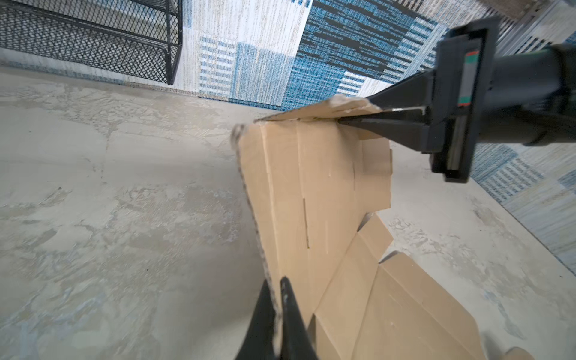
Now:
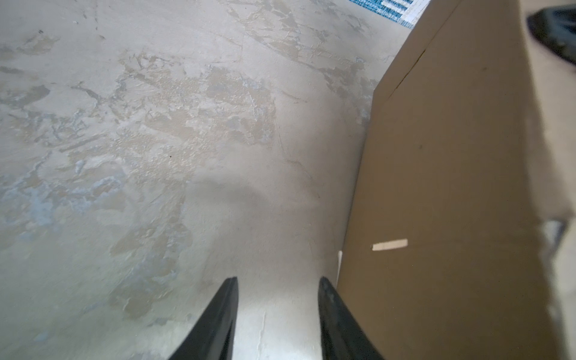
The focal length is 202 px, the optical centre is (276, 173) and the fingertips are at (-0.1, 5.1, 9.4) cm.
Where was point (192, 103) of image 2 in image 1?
[170, 219]
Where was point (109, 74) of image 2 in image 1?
[105, 209]
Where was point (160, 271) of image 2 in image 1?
out of view
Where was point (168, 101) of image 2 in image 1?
[150, 221]
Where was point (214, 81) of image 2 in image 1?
[190, 198]
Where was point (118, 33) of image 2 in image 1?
[117, 177]
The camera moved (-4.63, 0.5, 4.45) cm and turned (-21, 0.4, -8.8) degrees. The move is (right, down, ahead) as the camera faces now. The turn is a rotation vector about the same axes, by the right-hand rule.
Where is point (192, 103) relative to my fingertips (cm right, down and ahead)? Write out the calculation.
Same point in image 1: (170, 219)
Lens distortion: small
Corrected for the turn = (170, 219) rotated by (21, -0.4, 8.8) degrees = (168, 127)
Shift in x = 168 - 192 = -24 px
Pixels from centre = 168 - 276 = -108 px
Depth = (focal length × move right - pixels from centre × move ahead) / shift = (202 × (-4.63) - (-108) × 4.45) / (-24) = (-935.26 - (-480.6)) / (-24) = -454.66 / (-24) = 18.9 cm
Right of the camera ≈ -7.8 cm
Down from the camera ≈ -6.2 cm
From the fingertips = (right, down, depth) - fingertips = (-7.8, -6.2, 18.9) - (-0.1, 5.1, 9.4) = (-7.7, -11.3, 9.5) cm
Between the fingers? no
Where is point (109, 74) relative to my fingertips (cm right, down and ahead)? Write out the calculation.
Same point in image 1: (105, 209)
Lens distortion: small, but non-square pixels can throw off triangulation
Depth ≈ 16.7 cm
Right of the camera ≈ -13.9 cm
Down from the camera ≈ -7.7 cm
From the fingertips = (right, down, depth) - fingertips = (-13.9, -7.7, 16.7) - (-0.1, 5.1, 9.4) = (-13.8, -12.8, 7.3) cm
Between the fingers? no
